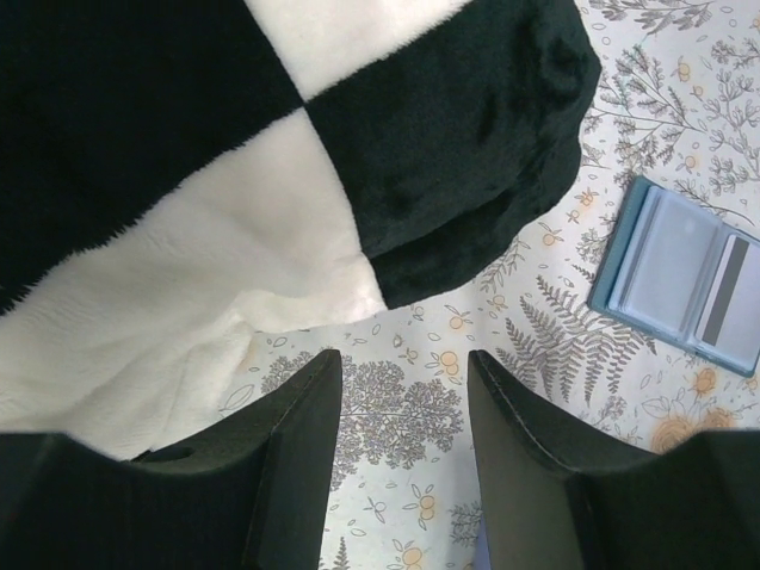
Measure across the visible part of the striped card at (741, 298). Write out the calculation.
True span ≈ 9.1 cm
Opposite edges: (723, 354), (759, 245)
Apparent span = √((759 − 723)² + (354 − 245)²) = 115 px
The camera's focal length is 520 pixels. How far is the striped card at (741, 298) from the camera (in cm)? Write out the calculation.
Depth = focal length × true span / apparent span = 520 × 9.1 / 115 = 41.1 cm
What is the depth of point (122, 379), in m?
0.176
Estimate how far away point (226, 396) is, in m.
0.304
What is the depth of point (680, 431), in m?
0.391
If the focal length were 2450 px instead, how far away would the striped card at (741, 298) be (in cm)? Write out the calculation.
Depth = focal length × true span / apparent span = 2450 × 9.1 / 115 = 193.9 cm
